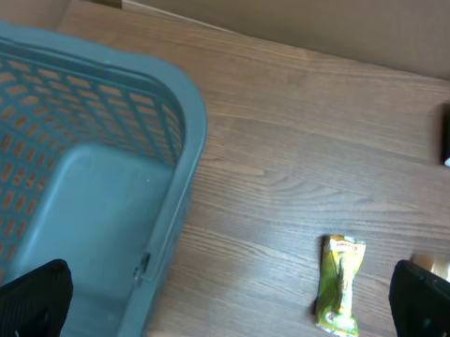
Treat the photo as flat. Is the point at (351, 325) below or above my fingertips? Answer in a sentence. The point at (351, 325) appears below the fingertips in the photo.
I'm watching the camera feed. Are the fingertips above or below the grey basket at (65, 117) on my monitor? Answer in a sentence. In the photo, the fingertips are below the grey basket at (65, 117).
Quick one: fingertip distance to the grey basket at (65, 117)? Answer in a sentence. The straight-line distance between the gripper tips and the grey basket is 41.0 centimeters.
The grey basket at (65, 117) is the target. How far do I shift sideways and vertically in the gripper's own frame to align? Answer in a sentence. The in-plane displacement from the gripper axis to the grey basket at (65, 117) amounts to 22.4 centimeters to the left and 4.9 centimeters down.
